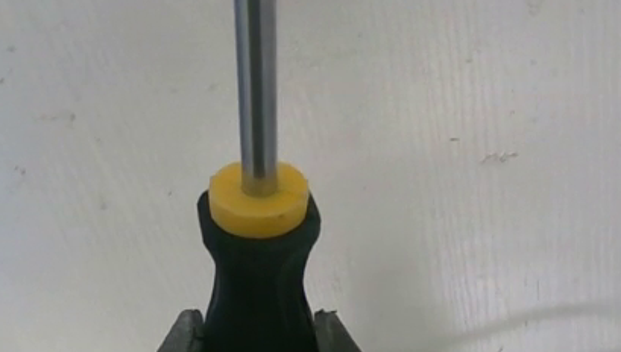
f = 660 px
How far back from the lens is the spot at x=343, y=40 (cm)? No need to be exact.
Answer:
Roughly 29 cm.
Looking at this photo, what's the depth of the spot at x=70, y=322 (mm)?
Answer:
373 mm.
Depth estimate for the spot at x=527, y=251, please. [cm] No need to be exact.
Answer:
35 cm or so.
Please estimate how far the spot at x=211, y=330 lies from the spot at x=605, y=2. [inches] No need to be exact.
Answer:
About 9 in, straight-line.
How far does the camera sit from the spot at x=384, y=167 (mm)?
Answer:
Close to 324 mm.
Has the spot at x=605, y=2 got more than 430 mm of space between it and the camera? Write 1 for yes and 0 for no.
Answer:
0
